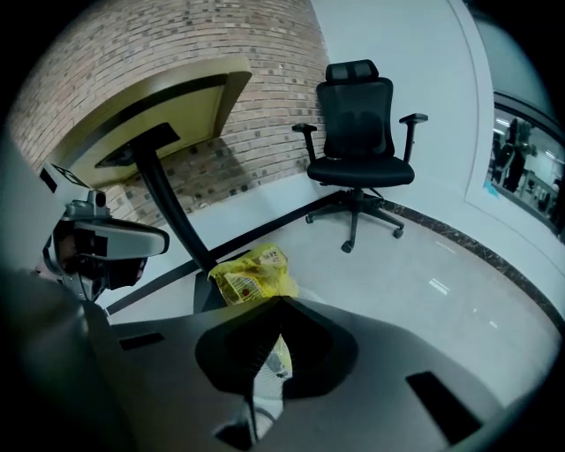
How far from the camera would you say pixel (397, 198) is? Answer: Looks like 827 millimetres.
distance from camera to the yellow wrapper? Answer: The yellow wrapper sits about 119 millimetres away.
